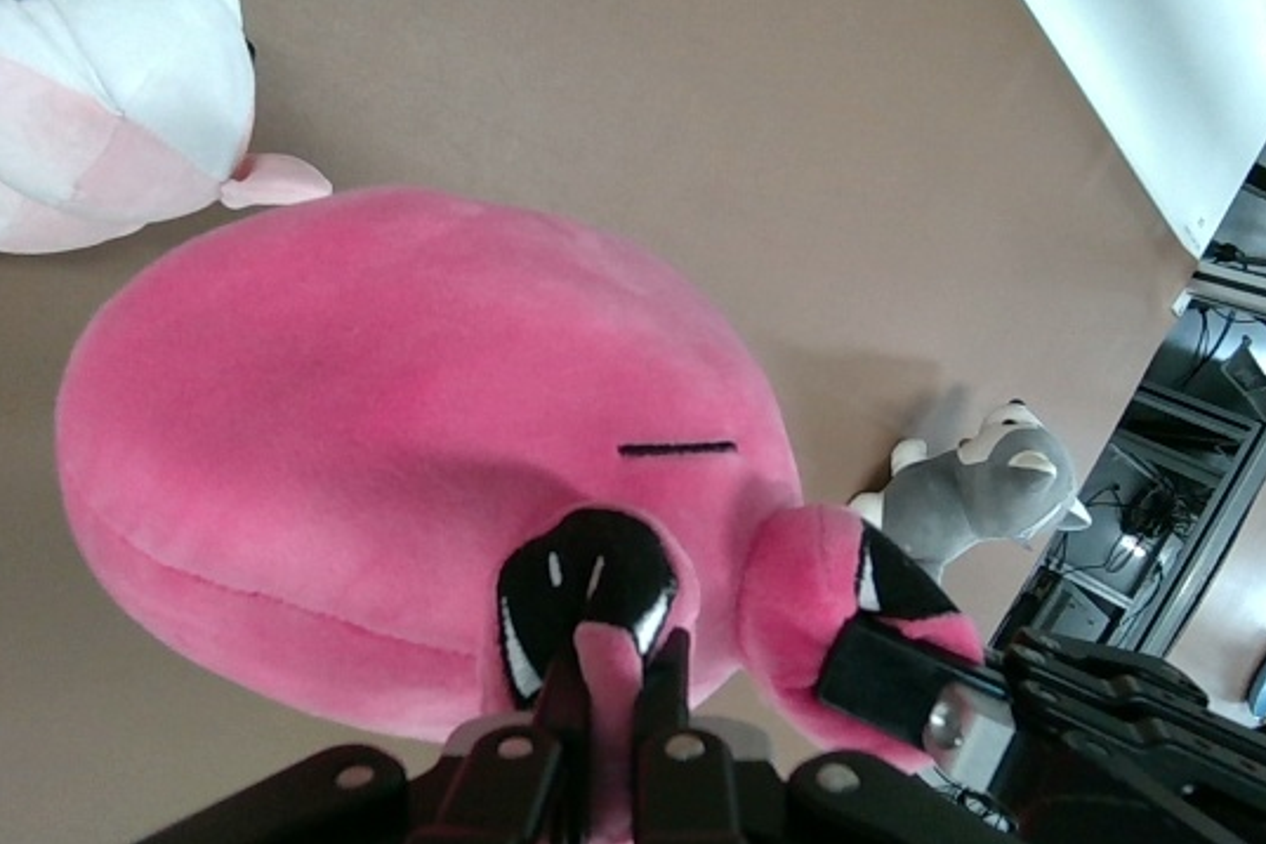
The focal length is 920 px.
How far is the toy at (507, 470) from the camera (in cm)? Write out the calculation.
Physical size: about 15.9 cm
Endpoints: (55, 442), (799, 489)
Size in pixels = sqrt((799 - 55)^2 + (489 - 442)^2) = 745 px
Distance from the camera = focal length * physical size / size in pixels = 920 * 15.9 / 745 = 19.6 cm
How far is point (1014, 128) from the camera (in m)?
0.842
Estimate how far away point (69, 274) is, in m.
0.442
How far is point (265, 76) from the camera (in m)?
0.468
